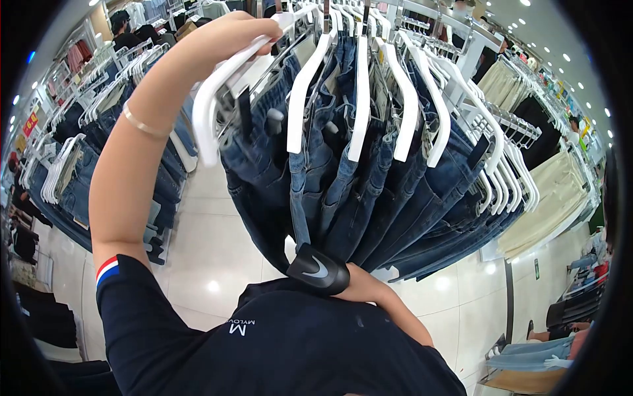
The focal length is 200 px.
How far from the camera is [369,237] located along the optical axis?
43.5 centimetres

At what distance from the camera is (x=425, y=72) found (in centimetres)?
21.1

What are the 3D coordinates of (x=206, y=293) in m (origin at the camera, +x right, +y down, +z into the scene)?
(-0.709, 0.661, 1.140)

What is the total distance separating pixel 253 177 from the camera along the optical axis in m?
0.234

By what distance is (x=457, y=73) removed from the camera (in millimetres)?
212

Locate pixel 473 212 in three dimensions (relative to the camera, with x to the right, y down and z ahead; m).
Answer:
(0.376, 0.037, 0.353)

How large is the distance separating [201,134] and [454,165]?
33.1 centimetres

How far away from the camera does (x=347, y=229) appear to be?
37.1 centimetres

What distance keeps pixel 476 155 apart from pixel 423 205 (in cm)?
17.2

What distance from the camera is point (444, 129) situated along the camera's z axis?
0.584 ft

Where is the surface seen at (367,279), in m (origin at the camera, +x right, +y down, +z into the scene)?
(0.103, 0.147, 0.331)

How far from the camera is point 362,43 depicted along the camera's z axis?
0.712 ft

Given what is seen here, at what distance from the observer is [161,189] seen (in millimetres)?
1069

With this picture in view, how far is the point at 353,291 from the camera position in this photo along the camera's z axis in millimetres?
316
